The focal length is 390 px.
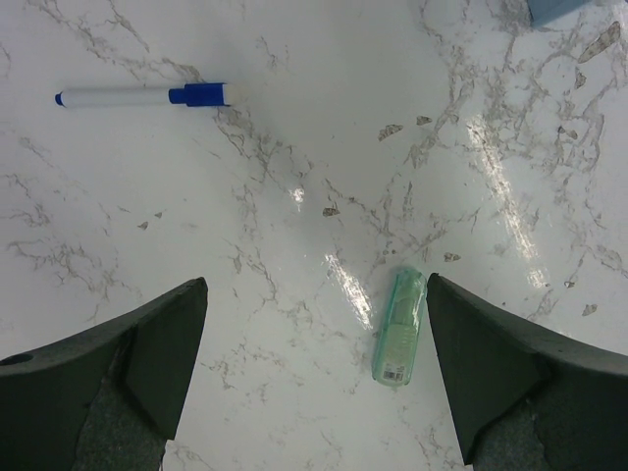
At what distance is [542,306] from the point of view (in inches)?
10.28

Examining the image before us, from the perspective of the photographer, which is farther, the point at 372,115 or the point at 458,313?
the point at 372,115

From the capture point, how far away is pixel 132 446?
91 mm

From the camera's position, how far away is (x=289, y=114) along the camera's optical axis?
23.4cm

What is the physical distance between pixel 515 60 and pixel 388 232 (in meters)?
0.125

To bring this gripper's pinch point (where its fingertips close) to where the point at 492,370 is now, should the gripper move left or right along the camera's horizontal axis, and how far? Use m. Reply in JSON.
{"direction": "right", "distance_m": 0.044}

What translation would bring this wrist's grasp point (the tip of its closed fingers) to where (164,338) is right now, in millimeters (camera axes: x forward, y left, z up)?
(-40, 43, -10)

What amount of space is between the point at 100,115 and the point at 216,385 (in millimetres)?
204

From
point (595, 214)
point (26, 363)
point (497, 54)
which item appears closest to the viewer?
point (26, 363)

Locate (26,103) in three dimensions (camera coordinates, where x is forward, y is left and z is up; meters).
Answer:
(0.238, 0.183, 0.084)

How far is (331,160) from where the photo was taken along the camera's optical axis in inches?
9.47

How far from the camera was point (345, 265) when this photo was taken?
0.259 m

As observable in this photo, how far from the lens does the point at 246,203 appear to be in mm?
250

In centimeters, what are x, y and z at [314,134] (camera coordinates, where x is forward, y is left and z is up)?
(23.7, 0.3, 6.3)

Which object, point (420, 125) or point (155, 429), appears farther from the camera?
point (420, 125)

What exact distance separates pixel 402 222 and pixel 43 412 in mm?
215

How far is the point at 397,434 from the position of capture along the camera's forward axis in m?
0.295

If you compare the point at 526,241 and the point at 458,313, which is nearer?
the point at 458,313

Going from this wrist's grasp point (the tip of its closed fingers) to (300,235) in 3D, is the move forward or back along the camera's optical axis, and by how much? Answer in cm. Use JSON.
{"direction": "forward", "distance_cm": 10.5}

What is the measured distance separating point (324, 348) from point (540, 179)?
0.182 metres

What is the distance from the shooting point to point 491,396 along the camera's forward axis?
3.71 inches

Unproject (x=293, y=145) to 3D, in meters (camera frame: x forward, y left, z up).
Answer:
(0.239, 0.016, 0.057)

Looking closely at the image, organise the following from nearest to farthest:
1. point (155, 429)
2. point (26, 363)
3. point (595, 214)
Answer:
point (26, 363) < point (155, 429) < point (595, 214)

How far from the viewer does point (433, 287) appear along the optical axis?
0.471ft

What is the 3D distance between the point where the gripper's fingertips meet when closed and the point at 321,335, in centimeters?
13.5

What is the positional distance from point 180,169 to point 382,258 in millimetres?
144

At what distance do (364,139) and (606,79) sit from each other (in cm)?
14.4
